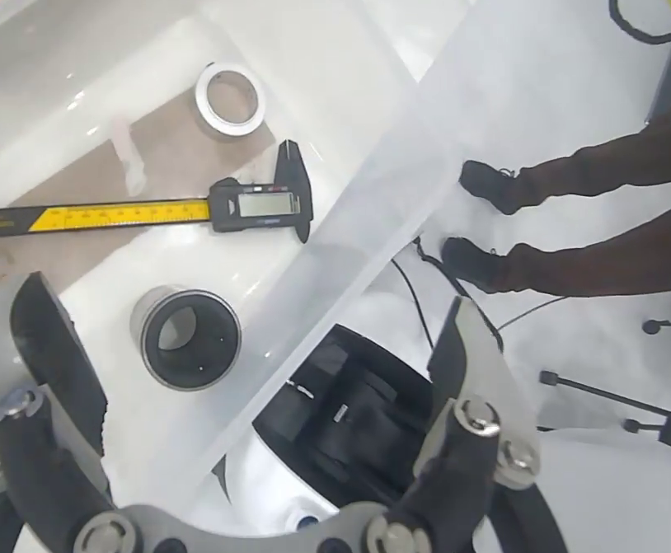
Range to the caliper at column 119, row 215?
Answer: 223 millimetres
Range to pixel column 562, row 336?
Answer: 1602 millimetres
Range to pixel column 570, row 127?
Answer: 1708 millimetres
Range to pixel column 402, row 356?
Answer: 881 millimetres
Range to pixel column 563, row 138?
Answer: 1682 millimetres
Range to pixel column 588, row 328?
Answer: 1687 millimetres
